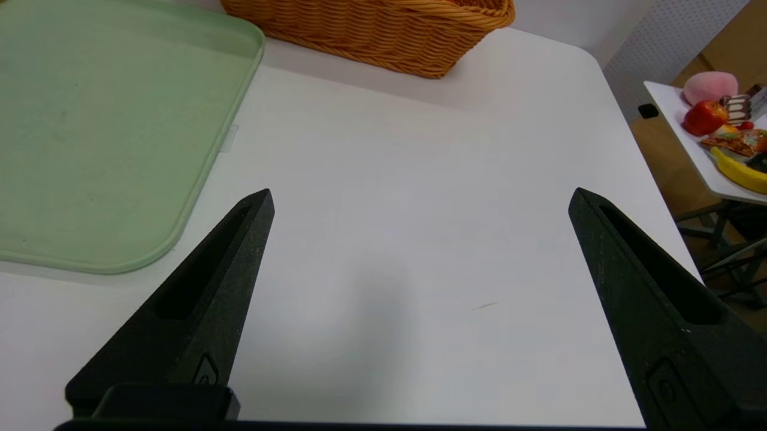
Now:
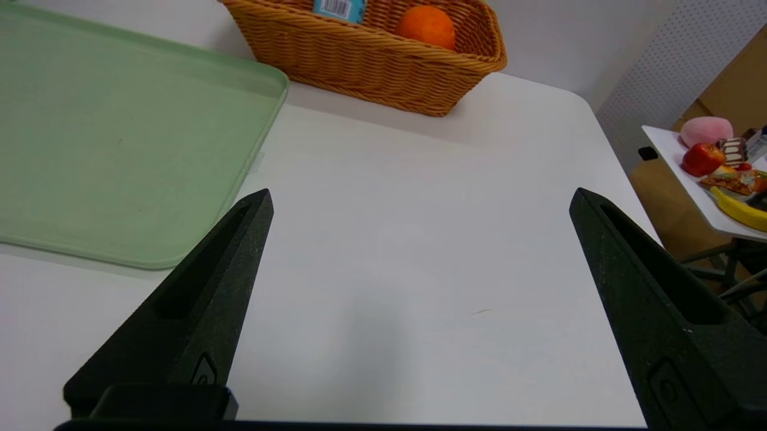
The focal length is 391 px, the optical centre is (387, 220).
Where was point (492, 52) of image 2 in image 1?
[498, 5]
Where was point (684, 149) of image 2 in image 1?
[686, 107]
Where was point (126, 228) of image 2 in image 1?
[76, 224]
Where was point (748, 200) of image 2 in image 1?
[748, 161]
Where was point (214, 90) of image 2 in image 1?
[177, 49]
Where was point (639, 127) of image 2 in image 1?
[640, 82]
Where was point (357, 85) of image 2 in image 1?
[343, 43]
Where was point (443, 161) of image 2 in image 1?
[440, 131]
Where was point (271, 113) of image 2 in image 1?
[245, 77]
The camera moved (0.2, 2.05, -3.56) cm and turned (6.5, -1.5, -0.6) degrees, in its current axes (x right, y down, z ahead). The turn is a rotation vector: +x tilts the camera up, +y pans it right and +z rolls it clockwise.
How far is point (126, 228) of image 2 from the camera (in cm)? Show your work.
Match in image 1: (76, 224)
Lens distortion: small
Without the rotation = (76, 224) rotated by (-6.5, 1.5, 0.6) degrees = (90, 265)
Disparity in y = 265 - 228 = 37 px
Pixels from centre = 265 - 220 = 45 px
Depth = (focal length × move down - pixels from centre × move ahead) / disparity = (391 × 2.05 - 45 × (-3.56)) / 37 = (801.55 - (-160.2)) / 37 = 961.75 / 37 = 26.0 cm
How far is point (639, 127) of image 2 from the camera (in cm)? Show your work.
Match in image 1: (640, 82)
Lens distortion: small
Without the rotation = (640, 82) rotated by (-6.5, 1.5, 0.6) degrees = (647, 131)
Disparity in x = 647 - 639 = 8 px, too small to triangulate
Estimated depth ≈ 138.0 cm
